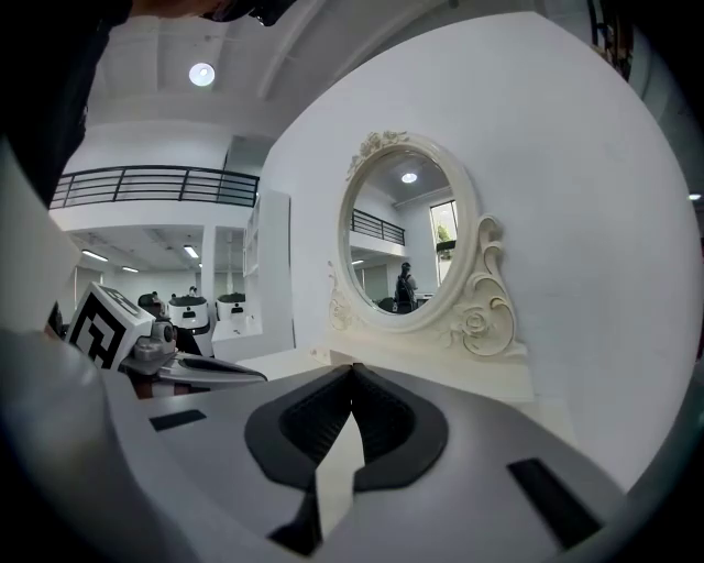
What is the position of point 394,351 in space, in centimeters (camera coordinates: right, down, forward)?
(11.4, 19.3, 44.4)

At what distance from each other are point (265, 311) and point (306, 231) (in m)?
0.630

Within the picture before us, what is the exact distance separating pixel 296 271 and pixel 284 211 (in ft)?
1.724

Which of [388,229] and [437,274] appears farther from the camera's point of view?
[388,229]

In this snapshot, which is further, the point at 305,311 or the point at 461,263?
the point at 305,311

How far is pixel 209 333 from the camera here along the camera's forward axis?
1.718 m

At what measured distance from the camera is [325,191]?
2.764 ft

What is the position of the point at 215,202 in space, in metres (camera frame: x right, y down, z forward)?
(-2.564, -1.484, 2.376)

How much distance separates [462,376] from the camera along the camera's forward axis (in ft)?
0.865

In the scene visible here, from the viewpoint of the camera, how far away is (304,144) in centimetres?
113.4

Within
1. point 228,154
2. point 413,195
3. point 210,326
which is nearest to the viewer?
point 413,195

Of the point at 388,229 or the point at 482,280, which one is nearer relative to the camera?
the point at 482,280

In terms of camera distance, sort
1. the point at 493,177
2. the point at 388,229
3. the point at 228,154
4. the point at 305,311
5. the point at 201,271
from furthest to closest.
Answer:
the point at 228,154, the point at 201,271, the point at 305,311, the point at 388,229, the point at 493,177

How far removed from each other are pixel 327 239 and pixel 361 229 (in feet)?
0.859

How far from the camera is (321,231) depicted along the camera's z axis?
2.817 feet

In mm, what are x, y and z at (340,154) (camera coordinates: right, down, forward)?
(-69, -662, 731)

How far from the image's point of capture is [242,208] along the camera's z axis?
2.714 m

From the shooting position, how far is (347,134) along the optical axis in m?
0.687

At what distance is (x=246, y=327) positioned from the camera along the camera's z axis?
4.052 feet

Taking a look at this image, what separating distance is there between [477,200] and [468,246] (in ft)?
0.383

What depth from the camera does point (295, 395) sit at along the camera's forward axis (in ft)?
0.205

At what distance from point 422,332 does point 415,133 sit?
0.577 meters

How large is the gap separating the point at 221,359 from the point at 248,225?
4.487ft
